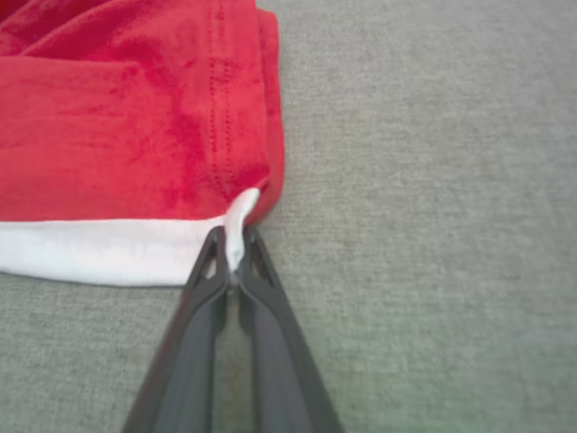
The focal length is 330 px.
Q: Measure point 402,104 to the shorts located at 43,127, straight line.
1. 2cm
2. 3cm
3. 7cm
4. 13cm
A: 4
Q: Measure point 56,417 to point 148,128, straight line.
1. 9cm
2. 5cm
A: 1
Q: Measure point 549,226 to point 145,6, straight line.
1. 9cm
2. 28cm
3. 51cm
4. 16cm
A: 4
Q: Measure point 16,178 to point 398,398, straight line.
1. 28cm
2. 13cm
3. 6cm
A: 2
